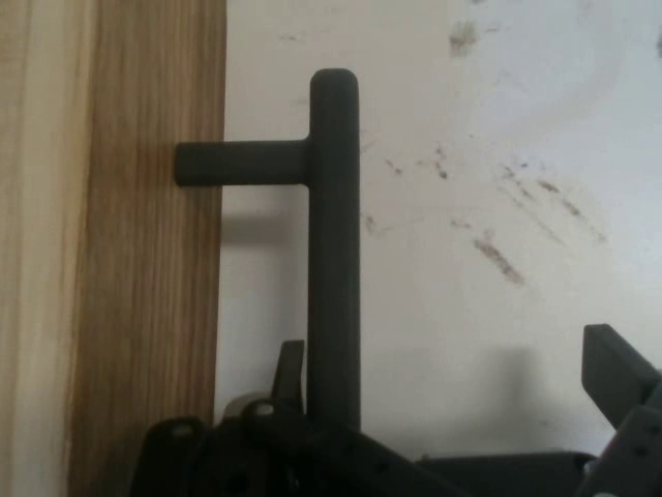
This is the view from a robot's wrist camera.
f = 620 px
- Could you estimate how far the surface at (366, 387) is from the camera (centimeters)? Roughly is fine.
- It's 24cm away.
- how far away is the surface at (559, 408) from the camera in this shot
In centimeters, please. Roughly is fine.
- Estimated at 23cm.
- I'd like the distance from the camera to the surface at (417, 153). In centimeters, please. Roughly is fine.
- About 25cm from the camera.
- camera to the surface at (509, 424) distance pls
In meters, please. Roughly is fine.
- Somewhere near 0.23m.
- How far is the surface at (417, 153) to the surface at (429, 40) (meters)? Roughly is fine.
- About 0.05m apart.
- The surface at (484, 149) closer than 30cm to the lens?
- Yes.
